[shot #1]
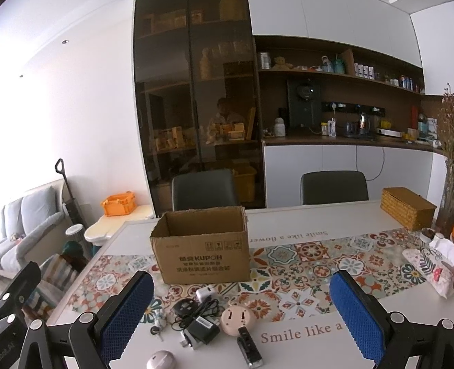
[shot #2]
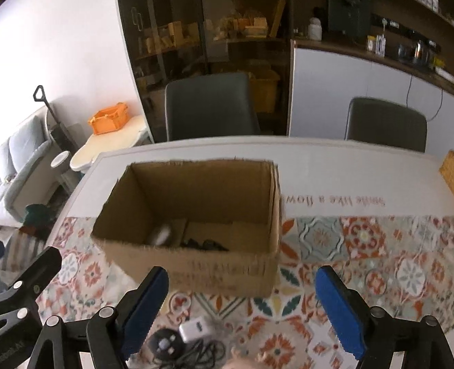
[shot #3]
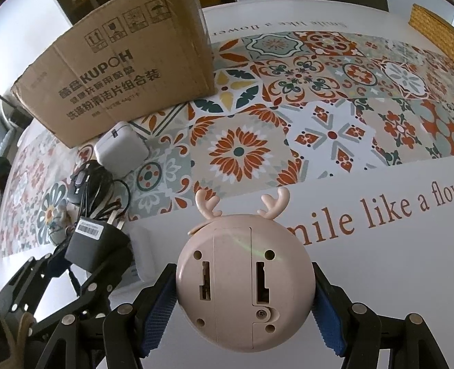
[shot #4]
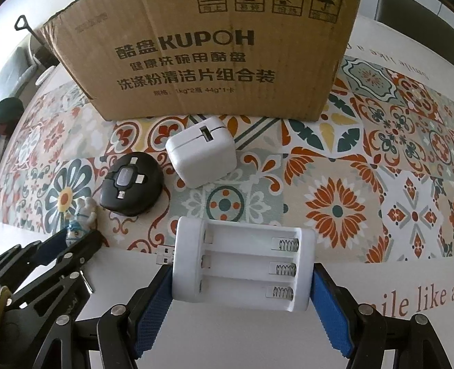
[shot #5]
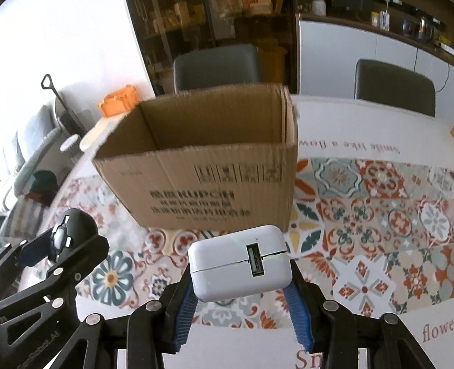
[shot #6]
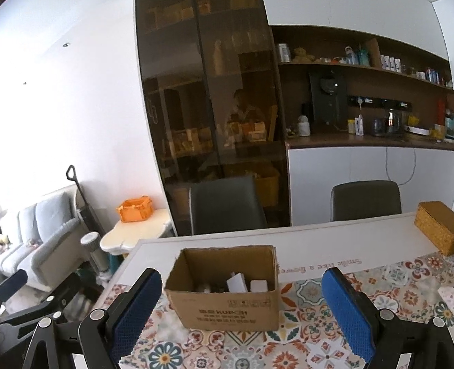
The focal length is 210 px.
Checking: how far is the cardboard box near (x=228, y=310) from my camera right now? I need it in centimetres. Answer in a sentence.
It's about 37.3 cm away.
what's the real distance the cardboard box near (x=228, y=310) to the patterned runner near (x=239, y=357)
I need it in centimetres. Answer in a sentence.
I'd say 11.7 cm.
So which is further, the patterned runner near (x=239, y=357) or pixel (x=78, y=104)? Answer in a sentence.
Pixel (x=78, y=104) is further away.
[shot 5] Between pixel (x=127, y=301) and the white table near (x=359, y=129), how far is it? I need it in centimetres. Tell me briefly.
roughly 57.5 cm
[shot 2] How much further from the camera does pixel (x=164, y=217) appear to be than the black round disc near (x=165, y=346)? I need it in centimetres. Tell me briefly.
About 17.7 cm further away.
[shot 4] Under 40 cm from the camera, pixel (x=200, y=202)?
Yes
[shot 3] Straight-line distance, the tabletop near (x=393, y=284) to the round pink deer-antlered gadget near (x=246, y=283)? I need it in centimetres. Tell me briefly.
approx 13.0 cm
